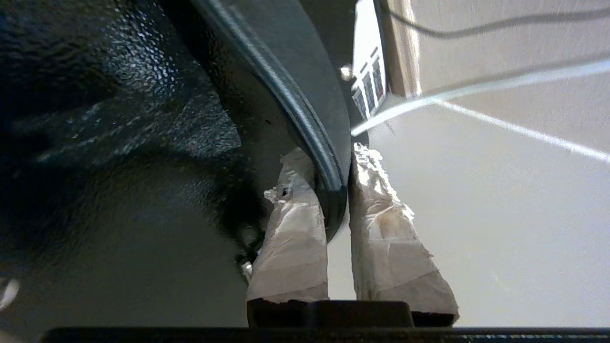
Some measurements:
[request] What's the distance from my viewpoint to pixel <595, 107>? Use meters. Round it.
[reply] 0.29 meters.
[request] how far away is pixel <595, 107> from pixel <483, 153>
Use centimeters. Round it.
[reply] 14 centimeters.
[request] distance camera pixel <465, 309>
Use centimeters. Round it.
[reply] 36 centimeters.
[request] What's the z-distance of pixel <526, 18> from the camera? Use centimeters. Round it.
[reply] 25 centimeters.
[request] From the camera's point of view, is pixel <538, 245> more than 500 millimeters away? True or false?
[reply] False.
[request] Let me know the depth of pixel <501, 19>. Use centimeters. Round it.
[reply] 26 centimeters.
